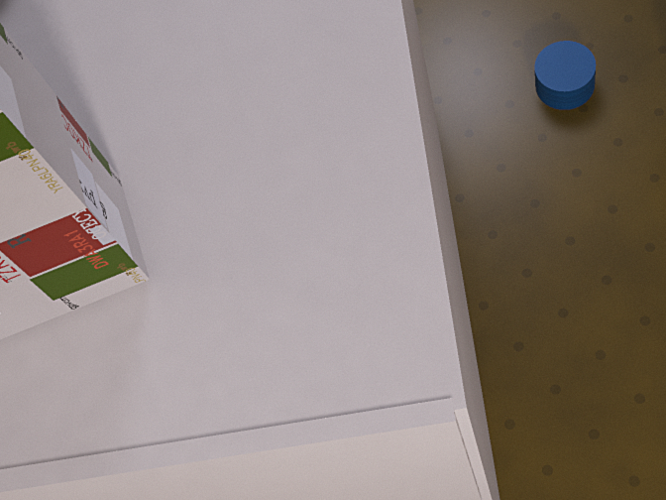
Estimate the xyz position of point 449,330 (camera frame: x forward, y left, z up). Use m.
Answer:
(0.308, -0.033, -0.023)

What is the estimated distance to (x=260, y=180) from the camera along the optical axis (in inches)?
13.43

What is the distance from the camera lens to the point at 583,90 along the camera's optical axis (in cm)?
67.9

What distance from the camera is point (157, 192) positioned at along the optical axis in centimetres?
34.6

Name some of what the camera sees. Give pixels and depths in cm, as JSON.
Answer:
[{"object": "cylinder", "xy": [565, 74], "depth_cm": 68.0}]

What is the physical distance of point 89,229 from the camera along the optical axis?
29.8 centimetres

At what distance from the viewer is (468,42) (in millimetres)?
730

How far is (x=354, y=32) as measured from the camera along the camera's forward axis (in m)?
0.358

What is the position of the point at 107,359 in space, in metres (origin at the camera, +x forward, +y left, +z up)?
(0.325, 0.067, -0.033)

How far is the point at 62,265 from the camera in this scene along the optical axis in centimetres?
30.9

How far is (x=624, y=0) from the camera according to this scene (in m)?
0.720
